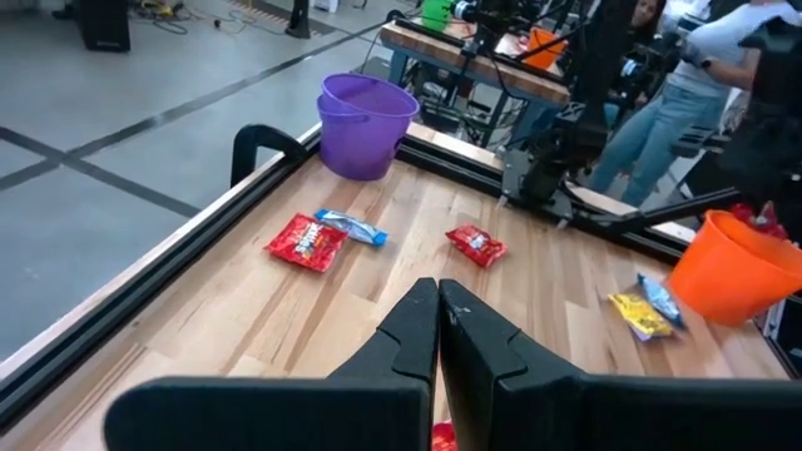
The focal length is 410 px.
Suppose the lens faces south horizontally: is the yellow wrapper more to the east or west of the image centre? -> West
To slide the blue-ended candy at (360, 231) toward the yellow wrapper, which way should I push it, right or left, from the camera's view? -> Right
